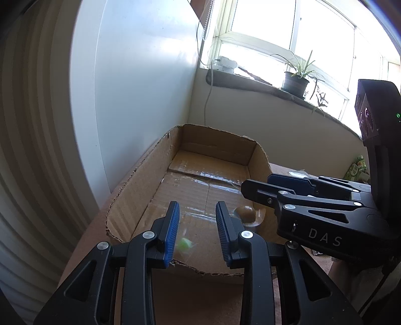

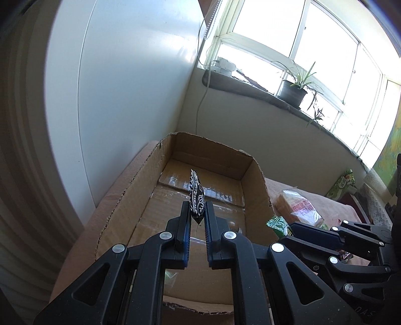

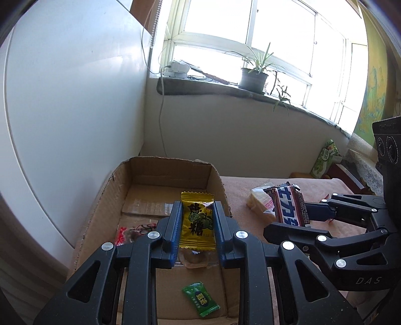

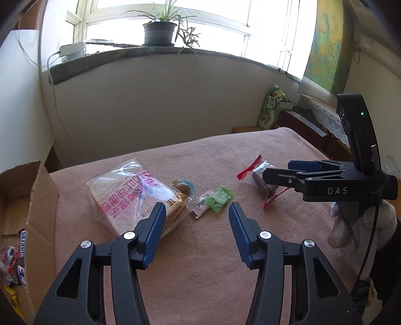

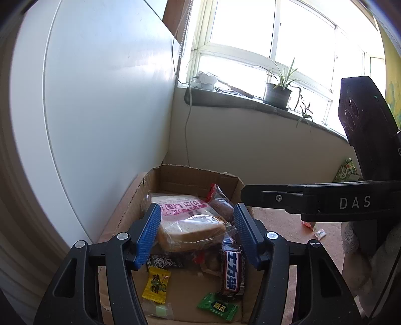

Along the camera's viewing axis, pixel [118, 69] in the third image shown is 276 millimeters out.
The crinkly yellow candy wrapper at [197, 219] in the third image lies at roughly 112 millimeters from the camera.
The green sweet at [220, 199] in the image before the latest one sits 204 millimeters from the camera.
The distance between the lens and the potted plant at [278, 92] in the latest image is 620 millimeters.
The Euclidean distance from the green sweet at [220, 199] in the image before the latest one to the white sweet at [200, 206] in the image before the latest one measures 31 millimeters.
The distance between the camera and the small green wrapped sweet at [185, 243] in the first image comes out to 160 millimeters.
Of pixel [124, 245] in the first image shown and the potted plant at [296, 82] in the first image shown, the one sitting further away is the potted plant at [296, 82] in the first image shown.
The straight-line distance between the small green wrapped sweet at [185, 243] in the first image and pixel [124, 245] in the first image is 104 millimeters.
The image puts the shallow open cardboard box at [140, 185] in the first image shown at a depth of 172 millimeters.
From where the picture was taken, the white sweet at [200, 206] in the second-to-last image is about 192 millimeters away.
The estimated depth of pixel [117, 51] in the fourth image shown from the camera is 386 millimeters.
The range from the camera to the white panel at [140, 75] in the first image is 206 millimeters.
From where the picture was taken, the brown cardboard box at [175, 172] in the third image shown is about 289 millimeters away.
